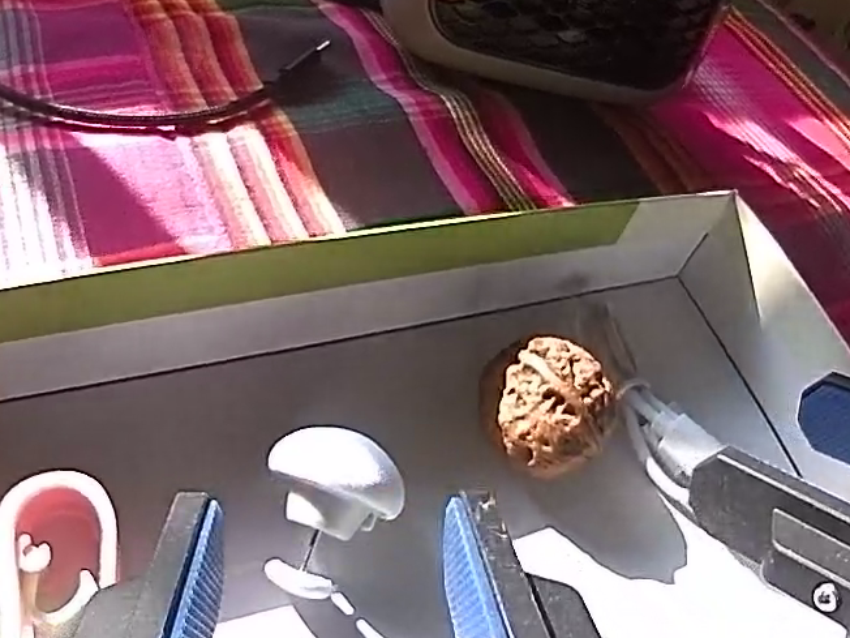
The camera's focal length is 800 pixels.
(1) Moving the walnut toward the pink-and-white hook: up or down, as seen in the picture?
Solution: Down.
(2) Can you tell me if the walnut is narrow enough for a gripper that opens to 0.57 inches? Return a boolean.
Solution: False
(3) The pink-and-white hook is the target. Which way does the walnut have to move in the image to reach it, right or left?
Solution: Left.
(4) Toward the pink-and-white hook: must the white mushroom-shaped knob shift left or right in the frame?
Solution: Left.
